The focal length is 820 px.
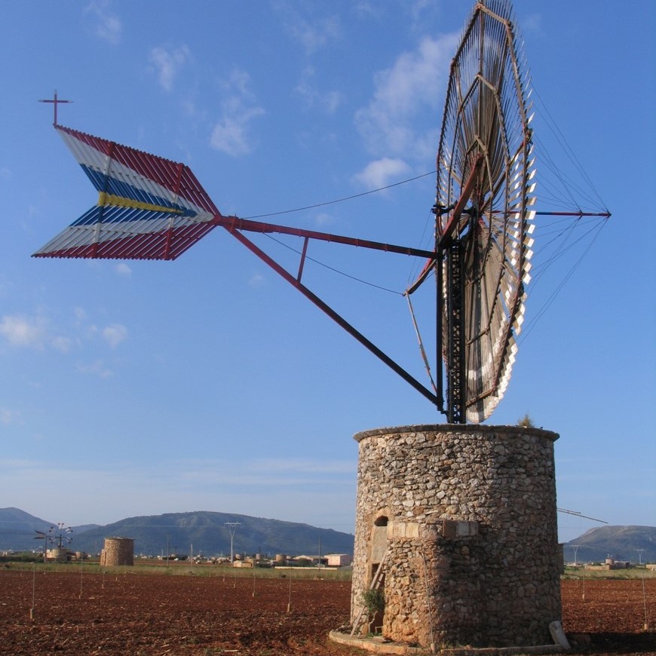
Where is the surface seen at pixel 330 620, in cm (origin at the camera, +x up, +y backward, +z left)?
(-764, -2139, -7)

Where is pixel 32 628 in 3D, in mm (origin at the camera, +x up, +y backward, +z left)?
(-7220, -19703, 7111)

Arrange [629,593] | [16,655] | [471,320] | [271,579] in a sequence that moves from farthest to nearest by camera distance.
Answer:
[271,579], [629,593], [471,320], [16,655]

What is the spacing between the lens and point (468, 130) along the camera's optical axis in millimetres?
20547

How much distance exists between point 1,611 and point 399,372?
14560mm

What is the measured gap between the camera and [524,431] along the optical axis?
16609mm

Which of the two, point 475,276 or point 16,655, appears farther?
point 475,276

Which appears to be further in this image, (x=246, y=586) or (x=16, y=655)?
(x=246, y=586)

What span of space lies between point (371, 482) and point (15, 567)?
50.9 metres

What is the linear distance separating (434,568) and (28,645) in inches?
328

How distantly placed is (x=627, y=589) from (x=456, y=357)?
2681cm

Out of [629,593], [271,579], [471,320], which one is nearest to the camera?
[471,320]

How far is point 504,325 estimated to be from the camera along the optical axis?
16.5 m

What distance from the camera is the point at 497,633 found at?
50.7 ft

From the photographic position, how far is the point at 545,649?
15430mm

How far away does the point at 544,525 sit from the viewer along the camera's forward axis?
16438 millimetres

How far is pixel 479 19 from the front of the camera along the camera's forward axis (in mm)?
19156

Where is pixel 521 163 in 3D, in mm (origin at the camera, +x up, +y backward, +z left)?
(3325, -16547, -3903)

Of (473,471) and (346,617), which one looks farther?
(346,617)

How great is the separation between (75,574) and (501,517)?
134 feet

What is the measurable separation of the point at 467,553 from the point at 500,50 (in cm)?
1062

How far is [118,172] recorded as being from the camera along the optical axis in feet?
56.9

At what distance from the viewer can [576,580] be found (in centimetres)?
4981
